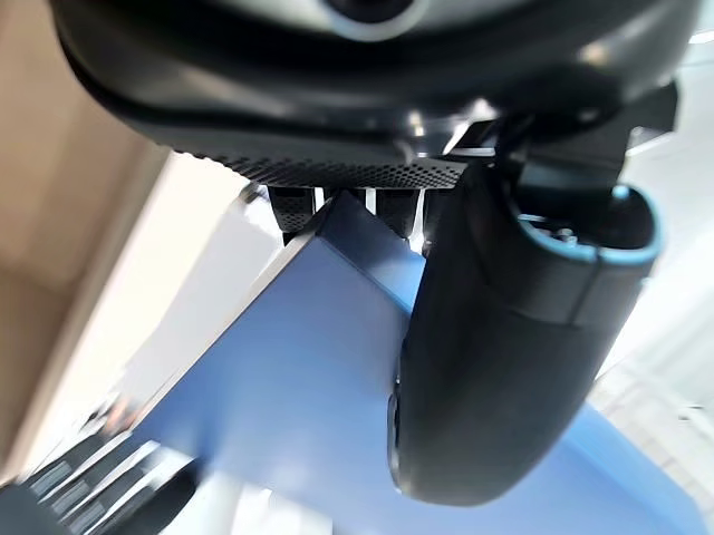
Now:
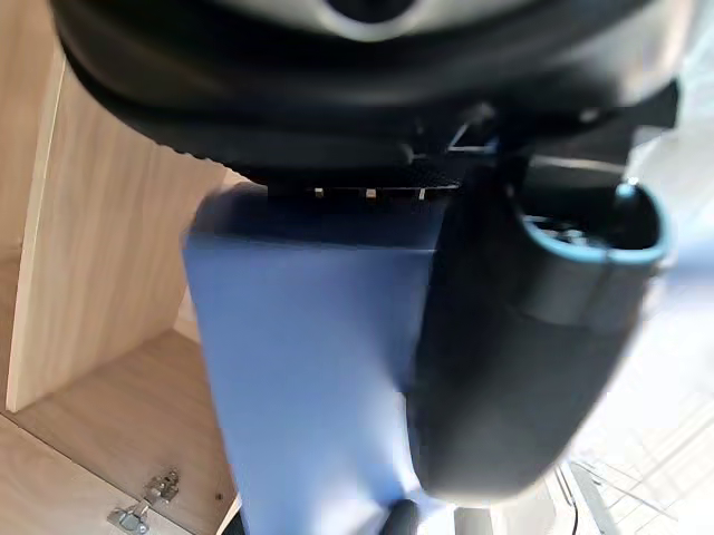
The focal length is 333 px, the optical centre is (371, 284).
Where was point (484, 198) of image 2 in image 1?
on the gripper
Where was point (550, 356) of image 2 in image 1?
on the gripper
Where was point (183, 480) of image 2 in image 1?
out of view
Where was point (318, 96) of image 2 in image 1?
on the gripper
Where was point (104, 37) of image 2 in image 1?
on the gripper
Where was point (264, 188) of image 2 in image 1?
on the gripper
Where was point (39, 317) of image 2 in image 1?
out of view
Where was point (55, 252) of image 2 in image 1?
out of view
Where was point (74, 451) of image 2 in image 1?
out of view
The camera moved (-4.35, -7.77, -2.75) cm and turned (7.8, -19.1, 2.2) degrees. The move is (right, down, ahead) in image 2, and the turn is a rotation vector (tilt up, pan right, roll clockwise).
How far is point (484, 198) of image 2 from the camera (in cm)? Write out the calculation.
Same point in image 1: it moves with the camera, so can't triangulate
Estimated depth ≈ 5.3 cm
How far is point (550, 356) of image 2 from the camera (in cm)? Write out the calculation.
Same point in image 1: it moves with the camera, so can't triangulate
Estimated depth ≈ 5.1 cm
